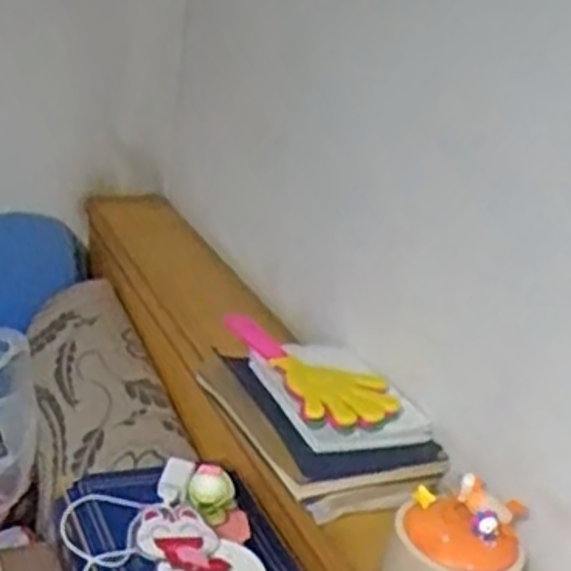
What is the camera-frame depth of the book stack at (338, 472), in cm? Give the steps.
Edges: (195, 376), (446, 473)
Real span parallel to the image plane ≈ 29.4 cm
Span in pixels = √((446 - 195)² + (473 - 376)²) = 269 px
Focal length ≈ 910 px
Distance from the camera = focal length × real span / span in pixels = 910 × 29.4 / 269 = 99.5 cm
